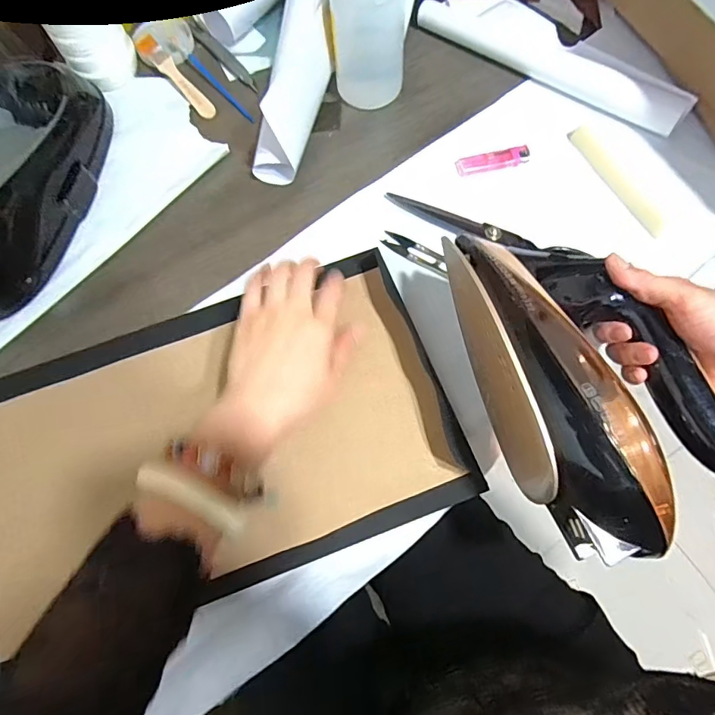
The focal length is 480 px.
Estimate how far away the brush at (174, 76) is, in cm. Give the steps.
Edge pixels: (138, 38), (213, 118)
Physical size parallel to the image plane ≈ 13.1 cm
Size in the image = √((213 - 138)² + (118 - 38)²) = 110 px
Distance = focal length · physical size / size in the image = 480 · 13.1 / 110 = 57.2 cm
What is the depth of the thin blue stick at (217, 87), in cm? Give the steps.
Edge pixels: (189, 56), (252, 122)
Physical size parallel to the image plane ≈ 10.9 cm
Size in the image = √((252 - 189)² + (122 - 56)²) = 91 px
Distance = focal length · physical size / size in the image = 480 · 10.9 / 91 = 57.5 cm
